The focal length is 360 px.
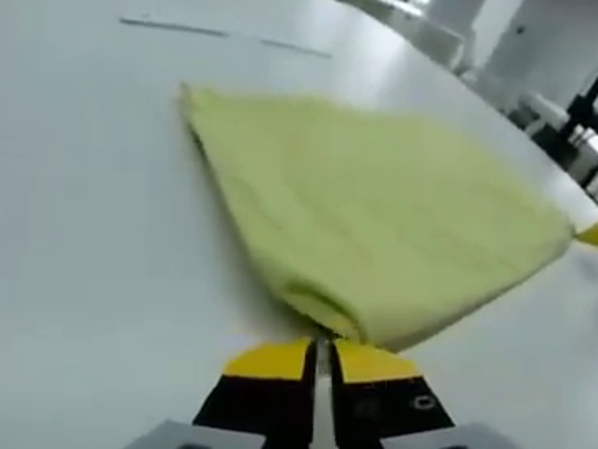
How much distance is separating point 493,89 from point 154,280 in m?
4.072

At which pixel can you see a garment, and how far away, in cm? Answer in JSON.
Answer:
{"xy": [382, 208], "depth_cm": 22.5}

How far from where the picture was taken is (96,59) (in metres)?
0.248

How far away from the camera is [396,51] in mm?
652

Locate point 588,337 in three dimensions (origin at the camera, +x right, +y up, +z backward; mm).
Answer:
(235, -101, -210)

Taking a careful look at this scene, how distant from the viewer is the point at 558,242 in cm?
29.5

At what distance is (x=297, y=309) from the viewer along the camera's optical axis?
142mm

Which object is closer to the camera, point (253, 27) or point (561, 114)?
point (253, 27)

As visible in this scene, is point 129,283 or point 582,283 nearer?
point 129,283

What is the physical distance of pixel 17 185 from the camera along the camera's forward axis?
0.144m

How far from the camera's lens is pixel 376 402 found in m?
0.077

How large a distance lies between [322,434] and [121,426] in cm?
7.3

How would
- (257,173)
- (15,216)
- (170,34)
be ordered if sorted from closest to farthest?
(15,216)
(257,173)
(170,34)

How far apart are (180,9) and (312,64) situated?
207mm

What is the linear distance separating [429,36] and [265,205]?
3.338 meters

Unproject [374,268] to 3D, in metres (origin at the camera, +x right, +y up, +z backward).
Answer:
(0.039, -0.023, -0.180)

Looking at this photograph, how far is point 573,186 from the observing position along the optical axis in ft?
1.629

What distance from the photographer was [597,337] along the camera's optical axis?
0.213 m
